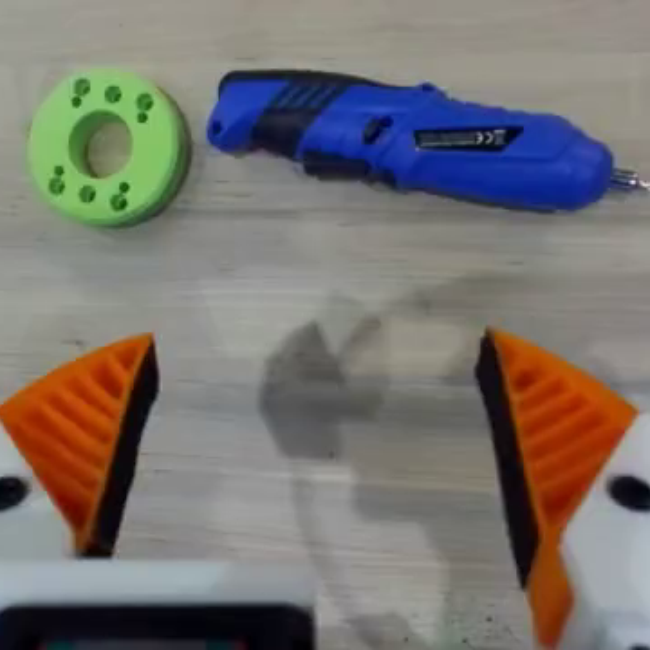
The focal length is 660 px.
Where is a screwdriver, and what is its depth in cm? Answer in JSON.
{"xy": [410, 138], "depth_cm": 31.9}
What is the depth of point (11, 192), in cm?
39.4
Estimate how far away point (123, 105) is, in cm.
36.2
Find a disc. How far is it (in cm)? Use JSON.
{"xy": [109, 145], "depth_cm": 38.3}
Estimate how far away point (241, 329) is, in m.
0.37
